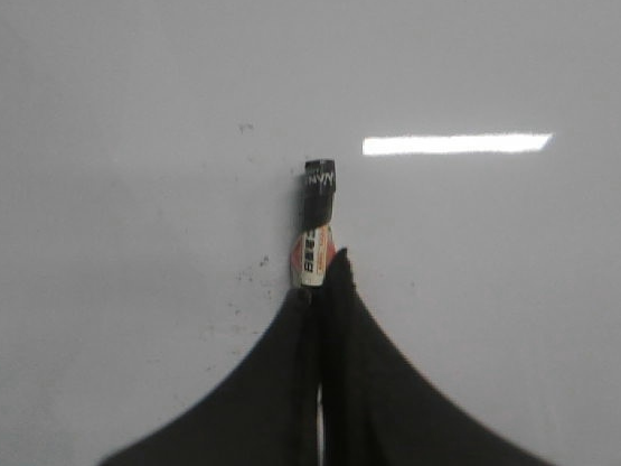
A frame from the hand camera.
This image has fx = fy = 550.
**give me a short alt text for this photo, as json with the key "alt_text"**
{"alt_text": "dark gripper fingers pointing at a small black item with a reddish part and a white label on a pale surface"}

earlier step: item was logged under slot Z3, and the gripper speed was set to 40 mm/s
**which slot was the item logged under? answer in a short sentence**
the item was logged under slot Z3.

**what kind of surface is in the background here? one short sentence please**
it's a plain, pale grey-white surface with a few small dark specks or marks on it.

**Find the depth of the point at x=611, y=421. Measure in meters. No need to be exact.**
0.38 m.

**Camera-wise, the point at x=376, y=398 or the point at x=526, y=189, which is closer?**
The point at x=376, y=398.

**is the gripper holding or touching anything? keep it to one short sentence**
its dark fingertips are right at the end of a small black and reddish item, but it's not clear if they're touching or gripping it.

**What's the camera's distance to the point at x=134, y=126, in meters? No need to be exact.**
0.36 m.

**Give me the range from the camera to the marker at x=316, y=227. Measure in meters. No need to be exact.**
0.34 m.

